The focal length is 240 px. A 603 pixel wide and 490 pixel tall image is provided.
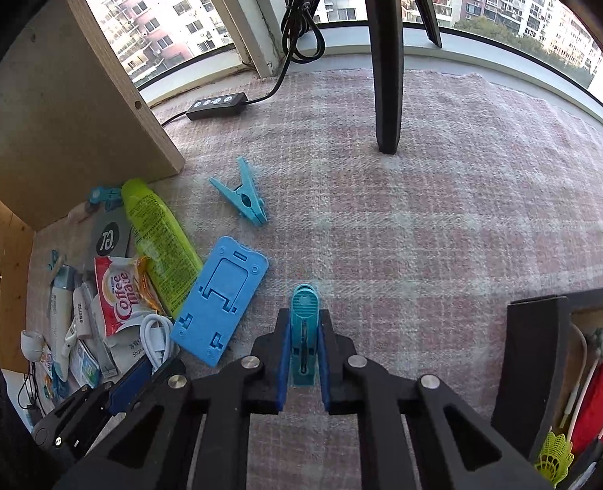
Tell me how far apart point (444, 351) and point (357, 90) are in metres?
0.202

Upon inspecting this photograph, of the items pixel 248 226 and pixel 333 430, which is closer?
pixel 333 430

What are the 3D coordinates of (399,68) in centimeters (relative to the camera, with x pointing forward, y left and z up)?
(10.0, -5.5, 10.0)

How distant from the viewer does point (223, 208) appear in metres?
0.163

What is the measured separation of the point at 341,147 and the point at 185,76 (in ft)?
0.738

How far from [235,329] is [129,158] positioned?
171 millimetres

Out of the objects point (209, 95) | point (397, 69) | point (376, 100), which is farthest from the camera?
point (209, 95)

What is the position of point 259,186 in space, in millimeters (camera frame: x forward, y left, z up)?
(160, 29, 40)

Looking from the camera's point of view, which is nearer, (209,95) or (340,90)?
(340,90)

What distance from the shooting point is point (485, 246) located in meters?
0.116

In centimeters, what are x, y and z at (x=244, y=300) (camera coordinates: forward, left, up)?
(13.4, 3.3, -3.2)

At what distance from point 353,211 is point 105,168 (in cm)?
22.9

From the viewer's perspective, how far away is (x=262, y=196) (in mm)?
158

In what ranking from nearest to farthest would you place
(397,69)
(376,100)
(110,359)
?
1. (397,69)
2. (376,100)
3. (110,359)

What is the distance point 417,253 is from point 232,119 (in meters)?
0.185

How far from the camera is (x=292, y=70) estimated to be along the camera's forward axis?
7.67 inches

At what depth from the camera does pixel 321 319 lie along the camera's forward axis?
108mm

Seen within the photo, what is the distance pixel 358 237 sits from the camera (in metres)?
0.136

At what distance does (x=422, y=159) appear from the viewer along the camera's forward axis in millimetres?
140

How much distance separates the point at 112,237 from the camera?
183 millimetres

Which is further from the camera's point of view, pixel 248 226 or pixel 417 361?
pixel 248 226

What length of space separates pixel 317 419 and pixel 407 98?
239 millimetres

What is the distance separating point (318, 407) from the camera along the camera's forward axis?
11.3cm
